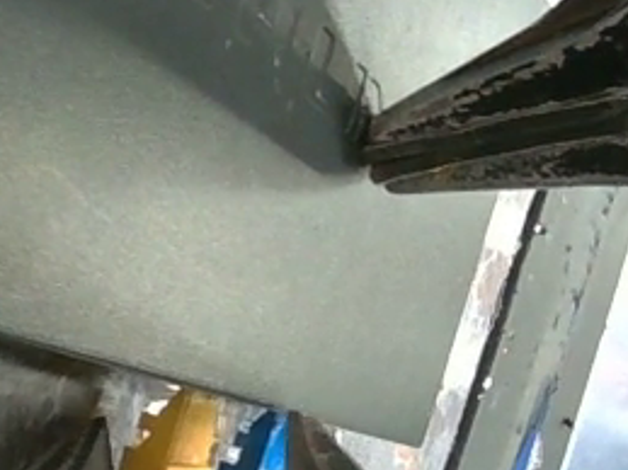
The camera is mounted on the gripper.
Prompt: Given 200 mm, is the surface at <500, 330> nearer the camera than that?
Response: No.

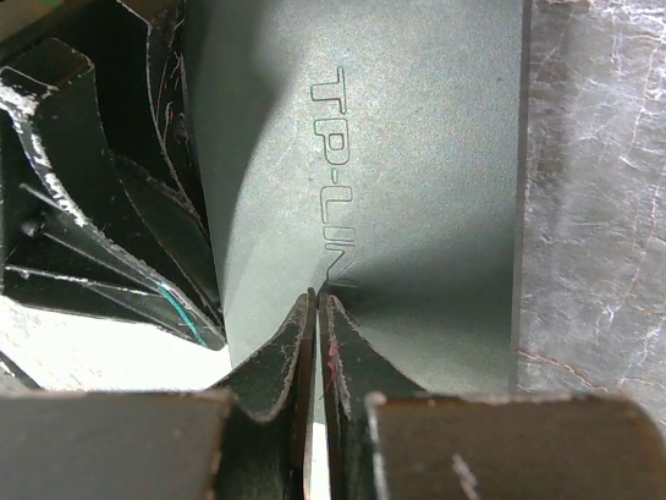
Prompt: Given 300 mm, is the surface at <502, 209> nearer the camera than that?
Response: Yes.

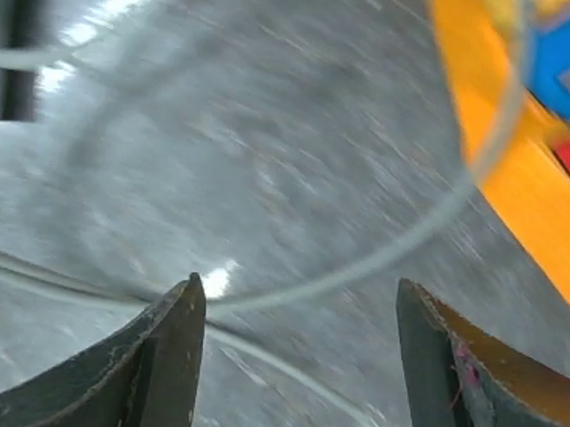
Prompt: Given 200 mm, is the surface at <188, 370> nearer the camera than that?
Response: Yes.

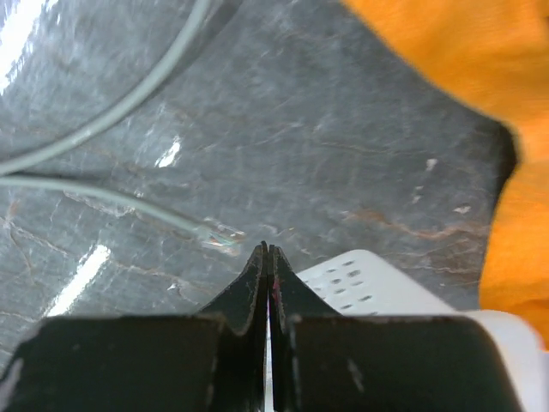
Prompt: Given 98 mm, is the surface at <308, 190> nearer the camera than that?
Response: No.

